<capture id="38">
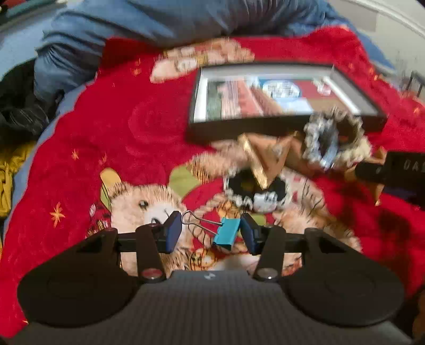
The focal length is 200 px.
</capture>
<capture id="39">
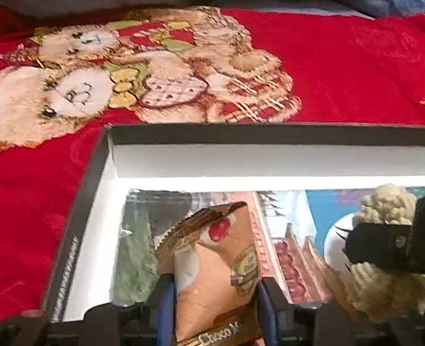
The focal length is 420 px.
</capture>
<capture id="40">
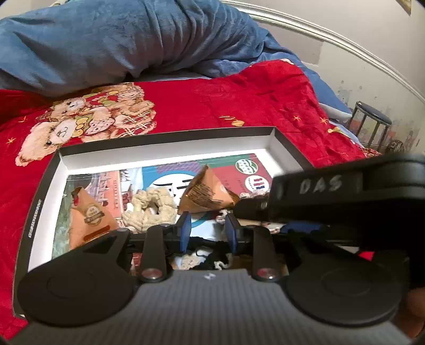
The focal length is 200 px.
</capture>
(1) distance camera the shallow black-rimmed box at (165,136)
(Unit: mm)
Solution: 252
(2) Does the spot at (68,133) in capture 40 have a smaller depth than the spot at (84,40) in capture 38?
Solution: Yes
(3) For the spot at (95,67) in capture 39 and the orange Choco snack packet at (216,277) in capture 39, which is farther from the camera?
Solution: spot at (95,67) in capture 39
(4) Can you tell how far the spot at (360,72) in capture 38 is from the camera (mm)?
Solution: 396
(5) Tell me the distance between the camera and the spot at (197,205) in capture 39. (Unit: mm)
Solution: 242
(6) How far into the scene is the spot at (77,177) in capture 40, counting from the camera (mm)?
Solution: 214
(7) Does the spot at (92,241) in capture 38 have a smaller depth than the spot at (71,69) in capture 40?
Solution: Yes
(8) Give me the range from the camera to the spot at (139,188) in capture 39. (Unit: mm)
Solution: 250
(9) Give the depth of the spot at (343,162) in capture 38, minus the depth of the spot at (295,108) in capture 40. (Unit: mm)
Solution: -250
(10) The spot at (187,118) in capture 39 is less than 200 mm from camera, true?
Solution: No
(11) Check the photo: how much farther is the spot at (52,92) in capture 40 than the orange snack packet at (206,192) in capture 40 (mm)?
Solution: 189
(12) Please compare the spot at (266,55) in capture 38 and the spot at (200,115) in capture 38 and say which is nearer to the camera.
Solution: spot at (200,115) in capture 38
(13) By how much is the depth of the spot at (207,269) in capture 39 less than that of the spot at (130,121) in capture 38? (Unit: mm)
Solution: 190
